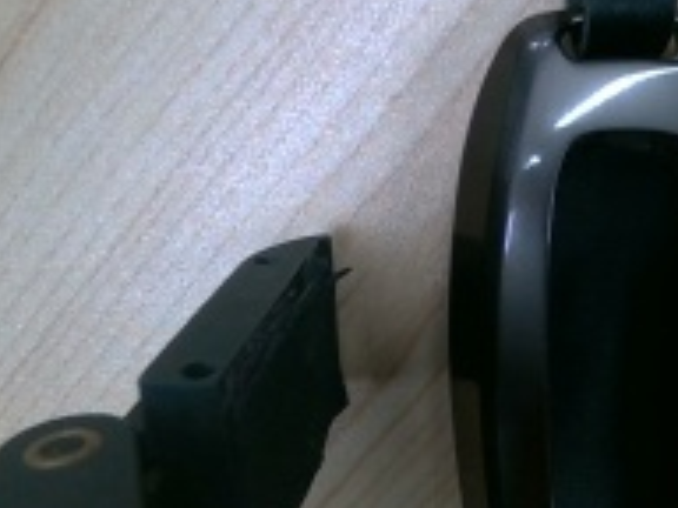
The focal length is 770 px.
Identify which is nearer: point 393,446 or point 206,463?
point 206,463

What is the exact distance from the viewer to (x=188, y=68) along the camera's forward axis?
11.0cm

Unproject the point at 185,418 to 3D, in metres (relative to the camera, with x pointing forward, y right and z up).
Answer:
(0.067, -0.012, -0.013)

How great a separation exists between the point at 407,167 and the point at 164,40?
37 mm

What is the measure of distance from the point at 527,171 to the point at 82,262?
0.069 metres

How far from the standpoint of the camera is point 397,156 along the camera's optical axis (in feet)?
0.348

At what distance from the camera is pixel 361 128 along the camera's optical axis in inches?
4.18

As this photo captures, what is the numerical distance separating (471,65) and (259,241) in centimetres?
3.8

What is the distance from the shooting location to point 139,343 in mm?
118

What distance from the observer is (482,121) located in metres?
0.084

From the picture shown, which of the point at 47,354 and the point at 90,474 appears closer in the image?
the point at 90,474

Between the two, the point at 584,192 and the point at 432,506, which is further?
the point at 432,506

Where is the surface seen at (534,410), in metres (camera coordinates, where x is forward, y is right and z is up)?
(0.081, 0.021, -0.017)

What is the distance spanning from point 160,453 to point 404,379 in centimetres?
5.0

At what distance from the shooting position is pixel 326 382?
0.298 feet

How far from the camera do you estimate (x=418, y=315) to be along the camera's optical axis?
109 millimetres

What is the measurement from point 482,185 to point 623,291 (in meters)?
0.019

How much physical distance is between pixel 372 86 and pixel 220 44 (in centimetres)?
2.1

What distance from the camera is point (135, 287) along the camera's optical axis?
117mm

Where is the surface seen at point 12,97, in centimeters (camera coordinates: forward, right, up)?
(11.5, -4.4, 2.2)

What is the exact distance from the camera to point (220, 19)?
4.23 inches
